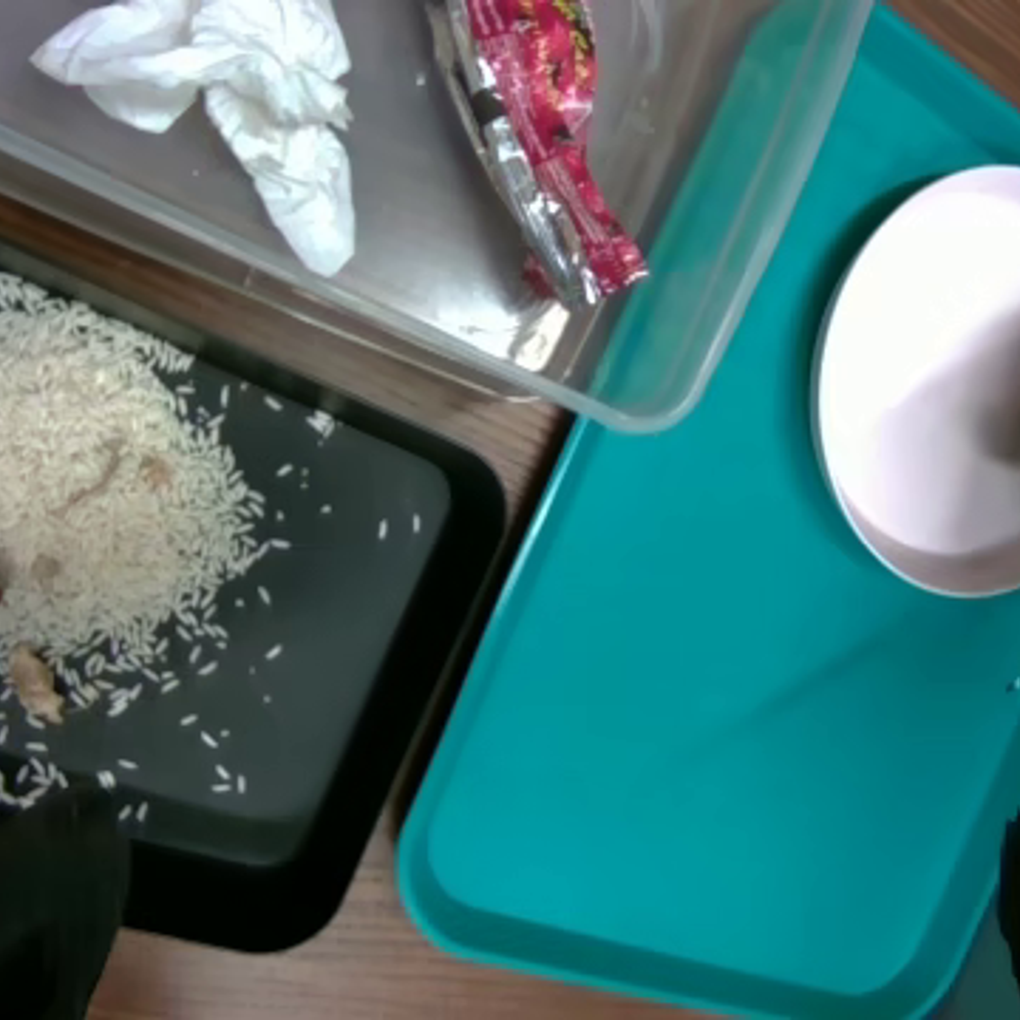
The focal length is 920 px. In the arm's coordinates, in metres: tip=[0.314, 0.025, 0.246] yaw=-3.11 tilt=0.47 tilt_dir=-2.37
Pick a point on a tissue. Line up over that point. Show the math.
Tissue: pixel (253, 55)
Spot straight below the gripper: (317, 510)
Offset right in the image ≈ -0.019 m
Offset up in the image ≈ 0.136 m
Image right, in the arm's axes = (cos(yaw), sin(yaw)) = (cos(-3.11), sin(-3.11)) = (-1.000, -0.032)
Image up, in the arm's axes = (-sin(yaw), cos(yaw)) = (0.032, -1.000)
Move = offset right × image right + offset up × image up = -0.019 × (-1.000, -0.032) + 0.136 × (0.032, -1.000) = (0.023, -0.135) m
Target = tip + move = (0.314, 0.025) + (0.023, -0.135) = (0.337, -0.110) m
Distance to move = √(0.023² + (-0.135)²) = 0.137 m
Lined up to begin with (within 0.02 m)? 0.137 ≥ 0.02, so no
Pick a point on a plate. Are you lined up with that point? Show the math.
Plate: pixel (990, 313)
Spot straight below the gripper: (317, 510)
Offset right in the image ≈ 0.294 m
Offset up in the image ≈ 0.079 m
Image right, in the arm's axes = (cos(yaw), sin(yaw)) = (cos(-3.11), sin(-3.11)) = (-1.000, -0.032)
Image up, in the arm's axes = (-sin(yaw), cos(yaw)) = (0.032, -1.000)
Move = offset right × image right + offset up × image up = 0.294 × (-1.000, -0.032) + 0.079 × (0.032, -1.000) = (-0.291, -0.088) m
Target = tip + move = (0.314, 0.025) + (-0.291, -0.088) = (0.023, -0.063) m
Distance to move = √((-0.291)² + (-0.088)²) = 0.304 m
Lined up (within 0.02 m)? 0.304 ≥ 0.02, so no
